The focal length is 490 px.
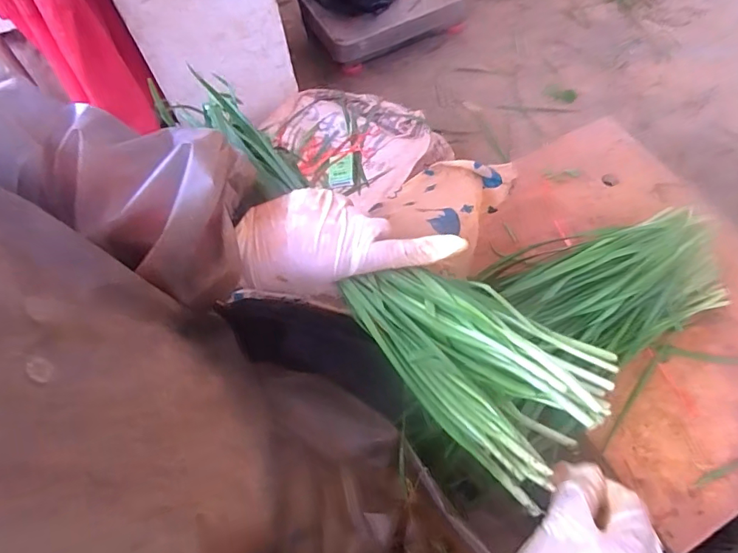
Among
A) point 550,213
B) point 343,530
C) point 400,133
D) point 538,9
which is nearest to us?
point 343,530

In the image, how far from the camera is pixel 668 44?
1.38 m

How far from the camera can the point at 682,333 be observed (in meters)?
0.62

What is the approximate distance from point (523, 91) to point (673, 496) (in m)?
1.09

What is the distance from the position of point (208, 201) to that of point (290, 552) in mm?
269

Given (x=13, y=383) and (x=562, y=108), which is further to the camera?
(x=562, y=108)

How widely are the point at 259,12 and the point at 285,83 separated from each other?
0.18 m

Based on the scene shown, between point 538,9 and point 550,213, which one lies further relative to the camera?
point 538,9

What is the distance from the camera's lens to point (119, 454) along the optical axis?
0.742 ft

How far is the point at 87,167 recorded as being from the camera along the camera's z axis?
327mm

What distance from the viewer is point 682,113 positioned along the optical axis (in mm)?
1255

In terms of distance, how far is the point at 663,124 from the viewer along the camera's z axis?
1253mm

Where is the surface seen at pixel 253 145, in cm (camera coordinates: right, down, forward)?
(-10.1, -11.5, 42.6)

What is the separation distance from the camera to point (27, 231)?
24.0 cm

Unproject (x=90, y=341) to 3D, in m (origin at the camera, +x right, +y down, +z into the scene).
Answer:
(-0.137, 0.032, 0.240)

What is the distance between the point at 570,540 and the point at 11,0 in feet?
2.91

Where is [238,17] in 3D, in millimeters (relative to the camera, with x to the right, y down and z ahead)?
(-232, -463, 859)

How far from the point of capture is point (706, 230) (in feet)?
1.92

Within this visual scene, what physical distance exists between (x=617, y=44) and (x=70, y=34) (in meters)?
1.39

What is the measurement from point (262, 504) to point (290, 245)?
0.545ft

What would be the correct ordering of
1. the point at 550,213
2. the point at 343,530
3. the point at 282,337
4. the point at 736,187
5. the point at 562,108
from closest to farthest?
1. the point at 343,530
2. the point at 282,337
3. the point at 550,213
4. the point at 736,187
5. the point at 562,108

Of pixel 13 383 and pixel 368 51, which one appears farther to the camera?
pixel 368 51

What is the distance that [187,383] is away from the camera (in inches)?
11.61
